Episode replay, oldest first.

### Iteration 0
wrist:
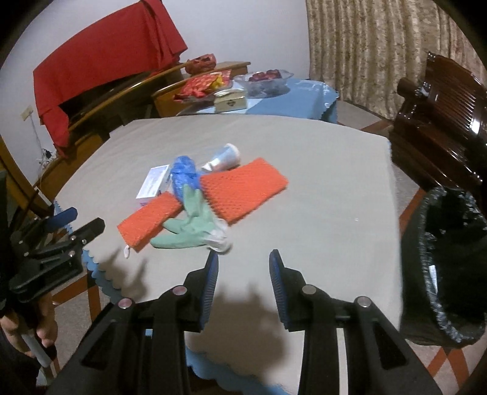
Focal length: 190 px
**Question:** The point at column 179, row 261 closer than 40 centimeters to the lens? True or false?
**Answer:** true


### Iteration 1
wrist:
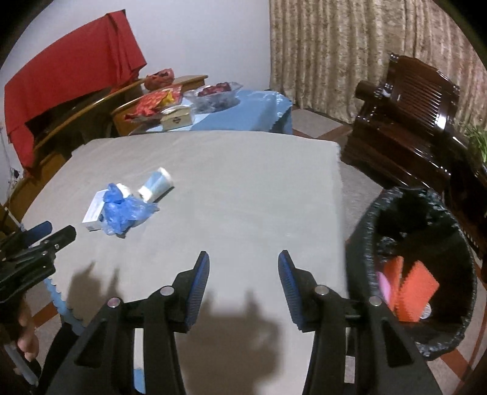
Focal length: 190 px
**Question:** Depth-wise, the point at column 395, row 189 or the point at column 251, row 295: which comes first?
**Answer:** the point at column 251, row 295

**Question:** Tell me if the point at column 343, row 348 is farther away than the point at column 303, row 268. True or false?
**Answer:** false

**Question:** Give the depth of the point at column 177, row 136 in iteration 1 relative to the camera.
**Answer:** about 57.4 centimeters

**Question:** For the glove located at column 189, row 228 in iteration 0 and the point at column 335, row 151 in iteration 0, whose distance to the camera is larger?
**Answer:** the point at column 335, row 151 in iteration 0

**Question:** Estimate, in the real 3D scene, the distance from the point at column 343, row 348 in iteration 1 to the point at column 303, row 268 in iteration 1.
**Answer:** about 21.7 centimeters

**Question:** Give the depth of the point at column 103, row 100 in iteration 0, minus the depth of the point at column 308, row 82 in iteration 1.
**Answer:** -87.7 centimeters

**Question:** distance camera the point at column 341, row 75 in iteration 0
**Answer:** about 162.1 centimeters

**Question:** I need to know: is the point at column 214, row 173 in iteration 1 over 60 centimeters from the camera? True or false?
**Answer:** false

